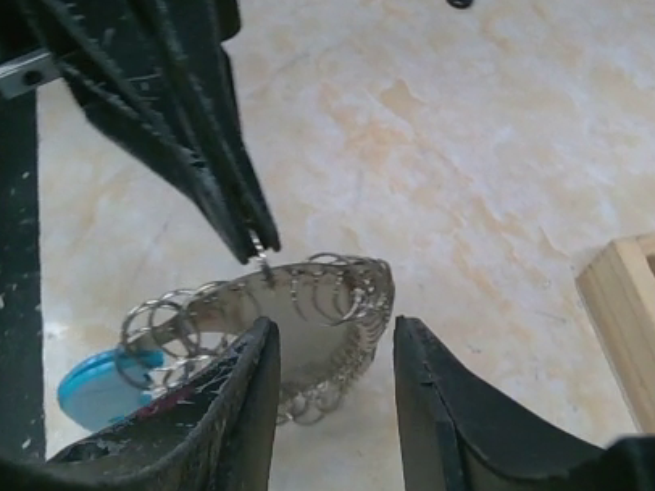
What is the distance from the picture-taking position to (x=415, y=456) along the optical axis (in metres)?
0.108

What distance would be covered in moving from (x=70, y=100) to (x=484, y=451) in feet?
1.356

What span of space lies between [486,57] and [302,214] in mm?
208

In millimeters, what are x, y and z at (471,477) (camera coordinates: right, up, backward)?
(15, -24, -64)

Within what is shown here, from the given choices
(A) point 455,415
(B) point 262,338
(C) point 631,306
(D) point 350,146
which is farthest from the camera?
(D) point 350,146

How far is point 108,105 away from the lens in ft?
0.631

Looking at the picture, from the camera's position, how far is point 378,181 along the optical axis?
41.3 cm

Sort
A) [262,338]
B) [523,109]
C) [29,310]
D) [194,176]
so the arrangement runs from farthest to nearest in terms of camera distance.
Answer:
[523,109], [29,310], [194,176], [262,338]

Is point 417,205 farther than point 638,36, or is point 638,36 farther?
point 638,36

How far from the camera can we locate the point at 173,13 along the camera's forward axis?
15.3 centimetres

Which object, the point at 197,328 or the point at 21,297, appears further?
the point at 21,297

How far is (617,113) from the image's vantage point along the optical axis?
468 millimetres

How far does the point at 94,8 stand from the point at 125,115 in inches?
1.83

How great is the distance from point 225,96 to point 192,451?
0.358ft

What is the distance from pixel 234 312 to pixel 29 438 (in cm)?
20.1

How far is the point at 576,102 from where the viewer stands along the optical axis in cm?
47.0

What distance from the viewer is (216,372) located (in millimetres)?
107

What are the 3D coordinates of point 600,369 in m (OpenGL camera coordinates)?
(0.159, -0.072, -0.360)

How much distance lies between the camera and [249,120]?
428mm

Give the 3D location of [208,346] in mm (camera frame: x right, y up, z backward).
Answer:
(-35, -30, -192)

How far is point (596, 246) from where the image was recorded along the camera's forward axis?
0.404m

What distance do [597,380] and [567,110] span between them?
209 millimetres

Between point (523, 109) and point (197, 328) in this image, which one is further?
point (523, 109)
